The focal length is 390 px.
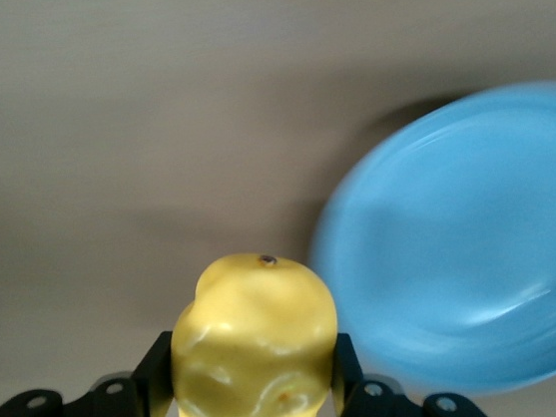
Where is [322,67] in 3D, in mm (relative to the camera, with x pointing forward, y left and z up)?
(214, -25, 78)

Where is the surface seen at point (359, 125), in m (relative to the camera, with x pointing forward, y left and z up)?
(0.224, -0.048, 0.048)

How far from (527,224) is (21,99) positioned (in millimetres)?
317

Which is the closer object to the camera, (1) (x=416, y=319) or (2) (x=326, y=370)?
(2) (x=326, y=370)

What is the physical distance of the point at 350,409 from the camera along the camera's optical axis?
0.338 feet

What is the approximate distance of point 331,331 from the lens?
0.140 m

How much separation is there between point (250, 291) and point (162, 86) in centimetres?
14.5

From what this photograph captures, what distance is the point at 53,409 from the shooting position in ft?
0.342

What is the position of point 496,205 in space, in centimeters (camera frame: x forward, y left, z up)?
(23.4, -13.4, 0.2)

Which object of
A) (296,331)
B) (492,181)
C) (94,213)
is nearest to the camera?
(296,331)

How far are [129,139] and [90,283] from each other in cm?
11.4

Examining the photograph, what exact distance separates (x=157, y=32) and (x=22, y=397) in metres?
0.182

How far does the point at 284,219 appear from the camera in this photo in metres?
0.250

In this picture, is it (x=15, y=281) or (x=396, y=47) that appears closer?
(x=396, y=47)

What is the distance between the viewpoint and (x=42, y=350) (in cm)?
30.4

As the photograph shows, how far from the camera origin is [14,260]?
0.273 m

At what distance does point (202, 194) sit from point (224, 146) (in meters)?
0.035

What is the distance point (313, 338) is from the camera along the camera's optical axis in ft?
0.435

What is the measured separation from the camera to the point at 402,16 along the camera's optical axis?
0.202m

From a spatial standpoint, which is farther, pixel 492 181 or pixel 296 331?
pixel 492 181

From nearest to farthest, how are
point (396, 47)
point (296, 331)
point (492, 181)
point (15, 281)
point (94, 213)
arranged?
point (296, 331), point (396, 47), point (492, 181), point (94, 213), point (15, 281)

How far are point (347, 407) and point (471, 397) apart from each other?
256mm

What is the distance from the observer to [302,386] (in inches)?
5.25
